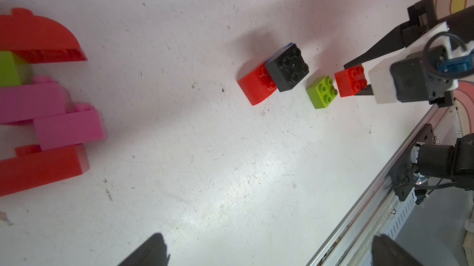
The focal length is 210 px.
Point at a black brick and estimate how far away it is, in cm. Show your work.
Location: (286, 67)
Opposite edges: (271, 77), (303, 58)
Size in pixels = √((303 - 271)² + (77 - 58)²) = 37 px
Physical size ≈ 3.7 cm
Distance = focal length · physical size / size in pixels = 210 · 3.7 / 37 = 21.0 cm
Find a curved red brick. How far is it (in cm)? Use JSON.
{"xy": [255, 87], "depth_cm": 22.8}
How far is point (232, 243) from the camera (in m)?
0.227
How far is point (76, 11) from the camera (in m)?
0.160
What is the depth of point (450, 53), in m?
0.161
